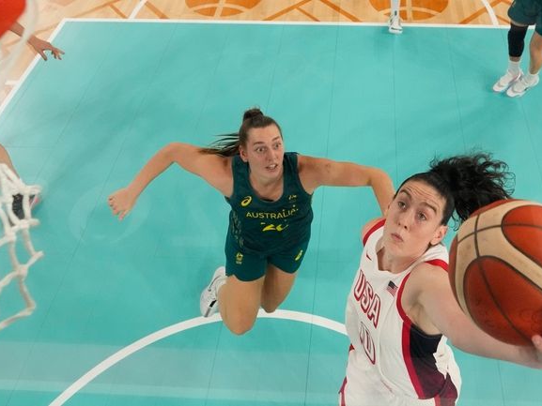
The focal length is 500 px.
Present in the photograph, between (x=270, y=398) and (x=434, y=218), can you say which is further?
(x=270, y=398)

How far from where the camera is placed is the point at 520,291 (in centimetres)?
137

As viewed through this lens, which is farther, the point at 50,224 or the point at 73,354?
the point at 50,224

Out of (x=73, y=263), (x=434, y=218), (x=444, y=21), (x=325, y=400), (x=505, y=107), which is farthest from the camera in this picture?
(x=444, y=21)

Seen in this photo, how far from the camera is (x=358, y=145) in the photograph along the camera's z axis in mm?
4220

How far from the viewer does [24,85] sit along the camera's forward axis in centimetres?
514

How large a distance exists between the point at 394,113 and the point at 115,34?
3.26 metres

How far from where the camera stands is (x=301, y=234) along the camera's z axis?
2983 mm

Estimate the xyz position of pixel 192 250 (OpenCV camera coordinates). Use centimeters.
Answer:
(-57, 35, 371)

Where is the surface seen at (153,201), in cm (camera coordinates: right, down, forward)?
(-93, -1, 405)

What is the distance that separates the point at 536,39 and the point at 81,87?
4.24m

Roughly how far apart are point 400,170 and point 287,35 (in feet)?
7.48

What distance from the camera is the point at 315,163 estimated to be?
274cm

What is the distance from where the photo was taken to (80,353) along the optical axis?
3257 millimetres

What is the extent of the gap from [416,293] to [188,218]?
7.81ft

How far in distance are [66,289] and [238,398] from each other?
1.48m

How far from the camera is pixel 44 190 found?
13.8ft

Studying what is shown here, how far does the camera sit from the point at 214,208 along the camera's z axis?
3.95 meters

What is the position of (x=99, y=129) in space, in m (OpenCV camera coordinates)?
(-1.54, -0.66, 4.64)

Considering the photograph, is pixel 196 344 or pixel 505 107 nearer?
pixel 196 344

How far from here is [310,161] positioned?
9.01 ft

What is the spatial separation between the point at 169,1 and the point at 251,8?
1034 millimetres

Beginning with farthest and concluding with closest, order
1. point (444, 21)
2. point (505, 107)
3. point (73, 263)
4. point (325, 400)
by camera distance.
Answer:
point (444, 21) → point (505, 107) → point (73, 263) → point (325, 400)
